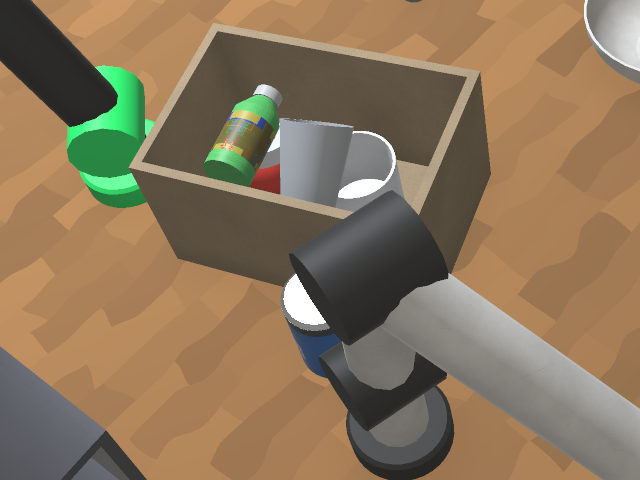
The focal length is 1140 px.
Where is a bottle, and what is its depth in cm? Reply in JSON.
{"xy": [245, 138], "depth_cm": 115.9}
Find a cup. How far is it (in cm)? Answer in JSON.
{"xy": [313, 159], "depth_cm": 111.0}
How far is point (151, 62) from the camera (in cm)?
145.0
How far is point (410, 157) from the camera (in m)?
1.273
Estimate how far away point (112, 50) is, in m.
1.475
